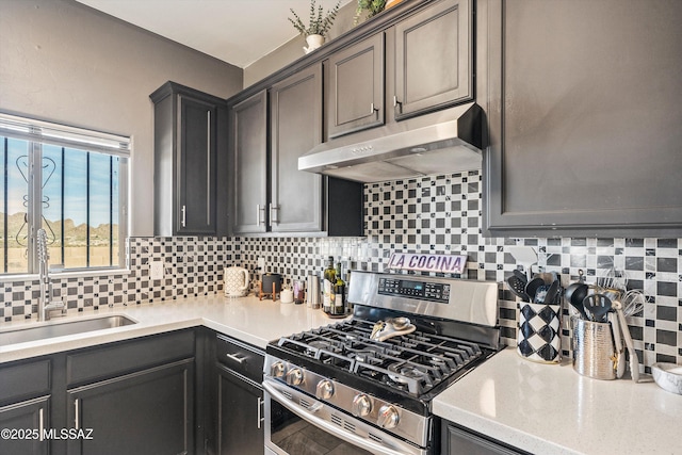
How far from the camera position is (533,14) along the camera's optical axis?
3.56 ft

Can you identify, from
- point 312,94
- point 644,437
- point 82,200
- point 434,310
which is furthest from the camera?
point 82,200

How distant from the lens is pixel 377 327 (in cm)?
149

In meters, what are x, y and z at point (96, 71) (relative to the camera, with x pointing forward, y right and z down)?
(2.14, -1.53, -0.98)

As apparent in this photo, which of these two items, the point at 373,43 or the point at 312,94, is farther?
the point at 312,94

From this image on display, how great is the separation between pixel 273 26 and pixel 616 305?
7.97 feet

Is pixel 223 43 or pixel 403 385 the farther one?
pixel 223 43

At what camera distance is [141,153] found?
2354 mm

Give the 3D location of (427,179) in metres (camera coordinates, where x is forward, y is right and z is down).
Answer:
(1.69, 0.43, -0.24)

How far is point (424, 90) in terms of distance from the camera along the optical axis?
1345mm

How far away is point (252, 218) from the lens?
7.33 ft

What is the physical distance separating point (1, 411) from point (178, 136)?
1.60m

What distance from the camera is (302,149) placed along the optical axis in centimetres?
187

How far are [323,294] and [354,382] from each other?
3.05 ft

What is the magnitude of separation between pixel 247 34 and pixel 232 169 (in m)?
0.96

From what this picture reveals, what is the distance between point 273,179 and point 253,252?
2.82 feet

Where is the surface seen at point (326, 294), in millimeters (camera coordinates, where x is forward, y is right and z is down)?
(1912, -81, 376)

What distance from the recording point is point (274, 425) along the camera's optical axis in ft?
4.57

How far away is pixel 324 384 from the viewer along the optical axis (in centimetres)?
116

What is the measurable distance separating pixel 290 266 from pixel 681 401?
6.42 feet

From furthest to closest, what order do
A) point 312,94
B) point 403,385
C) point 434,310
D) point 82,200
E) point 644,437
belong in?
point 82,200 → point 312,94 → point 434,310 → point 403,385 → point 644,437

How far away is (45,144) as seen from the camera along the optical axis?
2.02 meters

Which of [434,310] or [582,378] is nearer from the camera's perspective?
[582,378]
